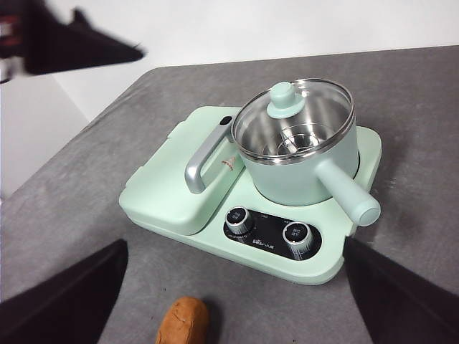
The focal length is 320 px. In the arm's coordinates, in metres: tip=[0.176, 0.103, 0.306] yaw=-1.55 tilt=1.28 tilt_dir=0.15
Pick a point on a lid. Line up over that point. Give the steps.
Lid: pixel (298, 118)
Going straight down, the gripper lands: below the image
Offset right in the image ~ 0.033 m
Offset up in the image ~ 0.291 m
Image right, in the arm's axes = (cos(yaw), sin(yaw)) = (cos(-1.55), sin(-1.55)) = (0.021, -1.000)
Image up, in the arm's axes = (-sin(yaw), cos(yaw)) = (1.000, 0.021)
Move = offset right * image right + offset up * image up = 0.033 * (0.021, -1.000) + 0.291 * (1.000, 0.021) = (0.292, -0.027) m
Target = tip + move = (0.176, 0.103) + (0.292, -0.027) = (0.468, 0.076) m
Distance to move = sqrt(0.292**2 + (-0.027)**2) = 0.293 m
Lined up already (within 0.02 m)? 0.293 >= 0.02, so no
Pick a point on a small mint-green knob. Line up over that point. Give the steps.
Small mint-green knob: pixel (287, 103)
Going straight down, the gripper lands: below the image
Offset right in the image ~ 0.027 m
Offset up in the image ~ 0.275 m
Image right, in the arm's axes = (cos(yaw), sin(yaw)) = (cos(-1.55), sin(-1.55)) = (0.021, -1.000)
Image up, in the arm's axes = (-sin(yaw), cos(yaw)) = (1.000, 0.021)
Move = offset right * image right + offset up * image up = 0.027 * (0.021, -1.000) + 0.275 * (1.000, 0.021) = (0.276, -0.021) m
Target = tip + move = (0.176, 0.103) + (0.276, -0.021) = (0.452, 0.082) m
Distance to move = sqrt(0.276**2 + (-0.021)**2) = 0.277 m
Lined up already (within 0.02 m)? 0.277 >= 0.02, so no
